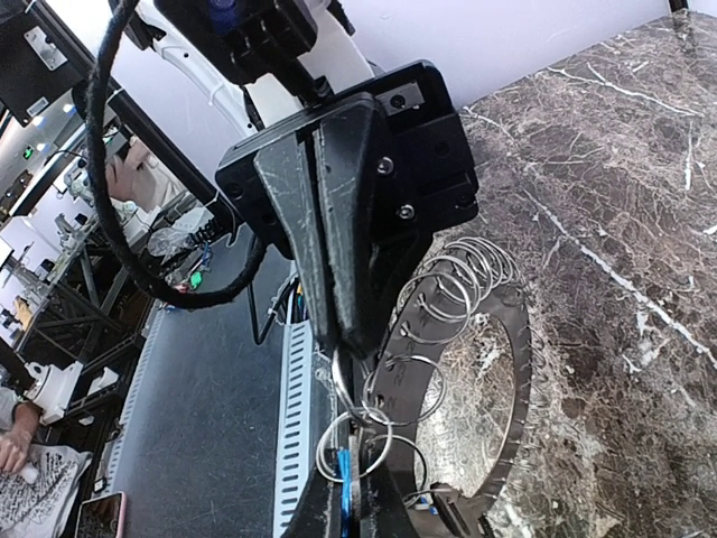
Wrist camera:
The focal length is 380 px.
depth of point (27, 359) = 218 cm
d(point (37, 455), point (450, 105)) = 100 cm
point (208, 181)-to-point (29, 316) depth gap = 168 cm
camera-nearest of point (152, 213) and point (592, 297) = point (592, 297)
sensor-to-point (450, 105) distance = 14 cm
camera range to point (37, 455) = 60 cm
